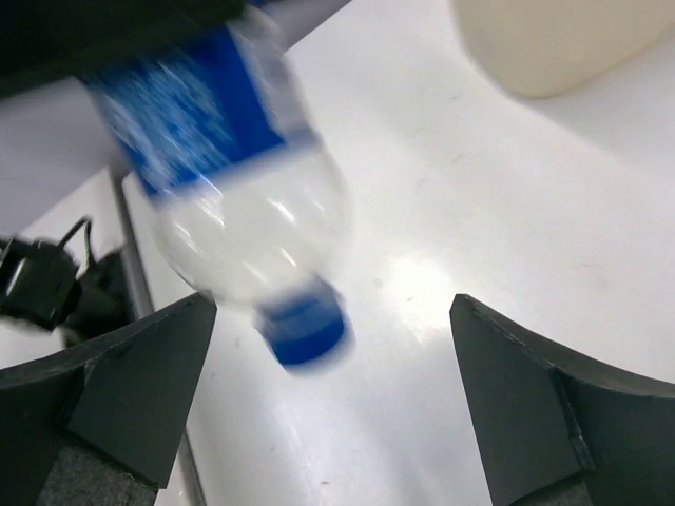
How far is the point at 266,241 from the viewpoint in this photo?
12.3 centimetres

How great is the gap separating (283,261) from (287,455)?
11.45 inches

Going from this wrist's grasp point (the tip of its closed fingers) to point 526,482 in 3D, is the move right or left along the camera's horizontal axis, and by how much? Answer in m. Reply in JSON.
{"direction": "right", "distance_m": 0.044}

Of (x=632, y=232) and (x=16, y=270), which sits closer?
(x=632, y=232)

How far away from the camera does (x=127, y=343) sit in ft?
0.32

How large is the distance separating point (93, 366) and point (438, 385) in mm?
295

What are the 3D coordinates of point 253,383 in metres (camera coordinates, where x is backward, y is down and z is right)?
(-0.402, 0.130, -0.091)

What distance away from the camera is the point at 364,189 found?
1.517ft

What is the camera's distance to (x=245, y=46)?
107 mm

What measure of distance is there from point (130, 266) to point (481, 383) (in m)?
0.54

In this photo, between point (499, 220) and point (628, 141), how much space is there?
0.13 meters

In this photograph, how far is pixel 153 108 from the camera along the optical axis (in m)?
0.11

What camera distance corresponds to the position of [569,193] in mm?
368

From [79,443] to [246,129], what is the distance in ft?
0.27

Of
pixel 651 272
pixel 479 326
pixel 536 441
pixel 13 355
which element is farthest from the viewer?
pixel 13 355

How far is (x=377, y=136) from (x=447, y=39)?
16.5cm

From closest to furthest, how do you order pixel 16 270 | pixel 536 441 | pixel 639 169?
pixel 536 441
pixel 639 169
pixel 16 270

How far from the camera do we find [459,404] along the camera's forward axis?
0.32m

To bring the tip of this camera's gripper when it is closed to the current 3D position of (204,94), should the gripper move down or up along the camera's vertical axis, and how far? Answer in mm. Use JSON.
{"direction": "up", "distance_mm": 60}

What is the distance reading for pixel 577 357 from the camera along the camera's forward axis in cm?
8.7

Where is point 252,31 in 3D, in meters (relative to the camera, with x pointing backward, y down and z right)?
(-0.109, -0.058, -0.025)

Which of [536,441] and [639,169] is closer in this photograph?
[536,441]

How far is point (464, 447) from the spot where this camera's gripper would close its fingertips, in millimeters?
225

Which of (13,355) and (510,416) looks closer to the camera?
(510,416)

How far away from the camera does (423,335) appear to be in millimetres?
359

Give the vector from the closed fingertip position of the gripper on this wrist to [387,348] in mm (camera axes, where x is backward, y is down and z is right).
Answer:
(-218, 68, 42)

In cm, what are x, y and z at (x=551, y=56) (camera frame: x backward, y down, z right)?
(-37.5, -17.7, 18.7)
